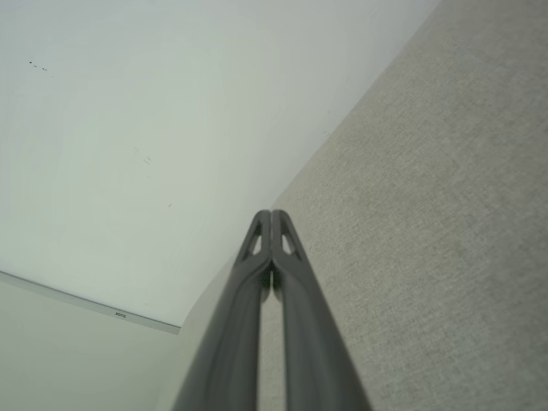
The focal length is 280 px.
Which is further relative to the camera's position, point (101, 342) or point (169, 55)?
point (101, 342)

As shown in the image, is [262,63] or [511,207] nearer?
[511,207]

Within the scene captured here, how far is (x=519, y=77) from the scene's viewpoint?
0.577 ft

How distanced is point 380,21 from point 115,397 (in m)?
1.30

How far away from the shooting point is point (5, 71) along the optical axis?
1.749 feet

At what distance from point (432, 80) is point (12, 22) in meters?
0.71

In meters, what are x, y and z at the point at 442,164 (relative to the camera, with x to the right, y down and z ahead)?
(0.121, -0.030, 0.200)

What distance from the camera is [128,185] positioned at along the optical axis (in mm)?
689

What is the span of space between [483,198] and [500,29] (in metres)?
0.15

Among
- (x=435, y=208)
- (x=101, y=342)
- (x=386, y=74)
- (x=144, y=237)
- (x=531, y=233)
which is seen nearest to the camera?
(x=531, y=233)

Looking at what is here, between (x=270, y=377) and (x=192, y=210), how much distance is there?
1.749ft

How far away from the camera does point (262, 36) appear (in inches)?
19.24

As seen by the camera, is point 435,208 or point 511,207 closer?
point 511,207

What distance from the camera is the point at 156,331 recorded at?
1111 mm

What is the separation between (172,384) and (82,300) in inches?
28.84

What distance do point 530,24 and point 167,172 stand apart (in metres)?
0.65

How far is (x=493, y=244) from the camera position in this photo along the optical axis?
150 millimetres

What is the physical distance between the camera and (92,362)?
0.95 m

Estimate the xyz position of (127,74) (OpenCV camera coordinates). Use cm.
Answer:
(-28.7, -25.7, 53.2)

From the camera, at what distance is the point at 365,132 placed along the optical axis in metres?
0.32

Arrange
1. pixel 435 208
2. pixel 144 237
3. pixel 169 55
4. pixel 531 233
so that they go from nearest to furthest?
pixel 531 233
pixel 435 208
pixel 169 55
pixel 144 237

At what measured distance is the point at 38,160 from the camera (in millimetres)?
656

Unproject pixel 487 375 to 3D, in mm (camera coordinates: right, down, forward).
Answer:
(101, 81, 129)
